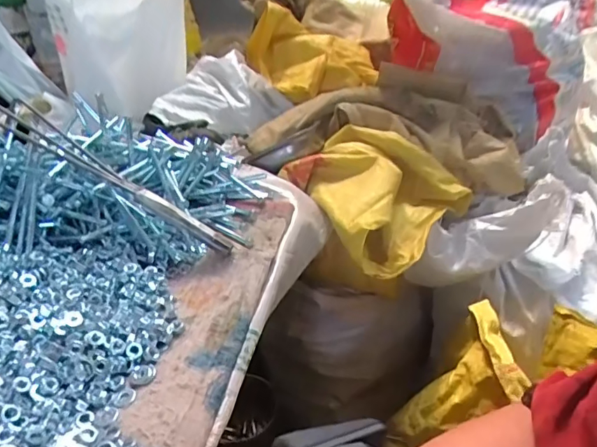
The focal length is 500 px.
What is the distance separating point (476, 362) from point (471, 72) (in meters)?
0.52

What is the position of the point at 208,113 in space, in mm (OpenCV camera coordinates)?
(-169, -206, 935)

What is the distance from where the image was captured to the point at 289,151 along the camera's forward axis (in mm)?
707

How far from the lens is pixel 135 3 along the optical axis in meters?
1.06

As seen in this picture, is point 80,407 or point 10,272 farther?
point 10,272

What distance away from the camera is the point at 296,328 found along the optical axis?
0.79 m

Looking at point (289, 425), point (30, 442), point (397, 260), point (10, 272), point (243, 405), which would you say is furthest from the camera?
point (243, 405)

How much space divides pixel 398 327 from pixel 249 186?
15.62 inches

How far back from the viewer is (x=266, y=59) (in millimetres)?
910

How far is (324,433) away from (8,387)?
25.1cm

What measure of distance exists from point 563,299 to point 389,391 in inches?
13.40

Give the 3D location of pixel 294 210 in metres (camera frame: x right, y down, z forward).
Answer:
(-0.005, -0.015, 0.604)

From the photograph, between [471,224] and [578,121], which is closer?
[471,224]

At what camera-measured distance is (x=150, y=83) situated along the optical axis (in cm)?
118.4

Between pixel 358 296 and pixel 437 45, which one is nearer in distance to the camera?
pixel 358 296

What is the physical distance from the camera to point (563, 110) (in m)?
1.02

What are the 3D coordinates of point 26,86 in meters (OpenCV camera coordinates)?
(-0.648, -0.326, 1.178)

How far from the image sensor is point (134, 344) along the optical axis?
42.8 centimetres

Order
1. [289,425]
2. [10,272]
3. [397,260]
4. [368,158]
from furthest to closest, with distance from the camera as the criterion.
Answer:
[289,425] → [368,158] → [397,260] → [10,272]

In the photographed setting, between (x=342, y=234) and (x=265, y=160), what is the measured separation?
19.5cm

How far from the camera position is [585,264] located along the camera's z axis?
0.74 metres

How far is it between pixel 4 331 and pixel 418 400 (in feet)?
1.73

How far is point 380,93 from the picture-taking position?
0.80 meters
